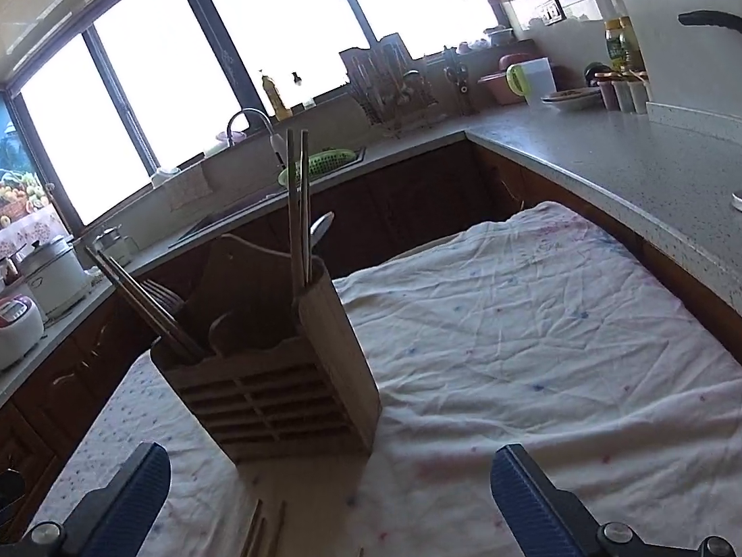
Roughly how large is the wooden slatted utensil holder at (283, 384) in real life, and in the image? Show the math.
Physical size ≈ 18.7 cm
Edges: (211, 249), (300, 456)
Size in pixels = √((300 - 211)² + (456 - 249)²) = 225 px
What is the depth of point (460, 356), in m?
0.366
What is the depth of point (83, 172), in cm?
204.5
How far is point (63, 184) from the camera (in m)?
2.084
